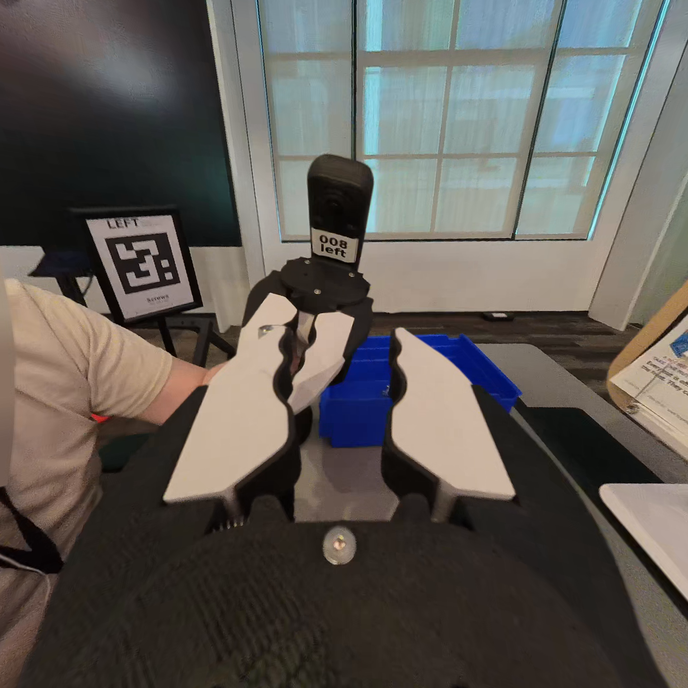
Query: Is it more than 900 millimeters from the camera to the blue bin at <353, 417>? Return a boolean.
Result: false
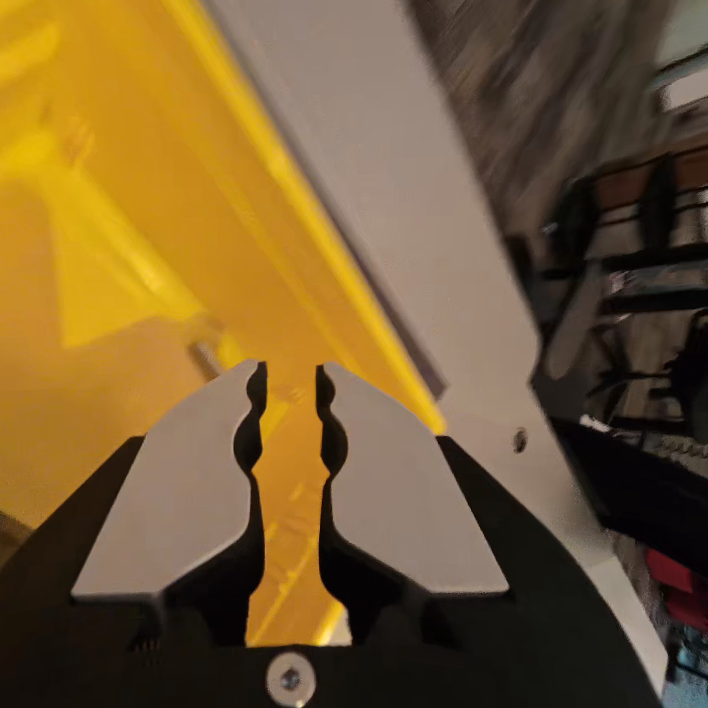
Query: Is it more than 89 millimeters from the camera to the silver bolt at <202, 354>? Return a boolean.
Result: true
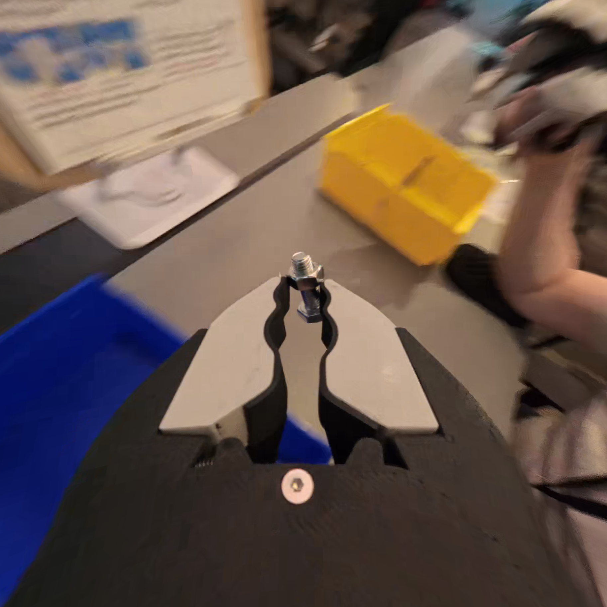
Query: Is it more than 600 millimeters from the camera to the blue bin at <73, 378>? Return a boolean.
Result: false
